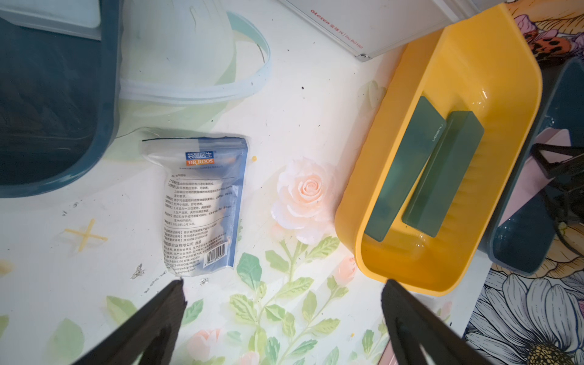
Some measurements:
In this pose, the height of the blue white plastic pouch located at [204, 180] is 3.8 cm.
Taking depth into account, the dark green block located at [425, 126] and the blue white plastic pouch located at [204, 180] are 30.6 cm apart.
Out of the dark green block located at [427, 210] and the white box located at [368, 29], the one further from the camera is the dark green block.
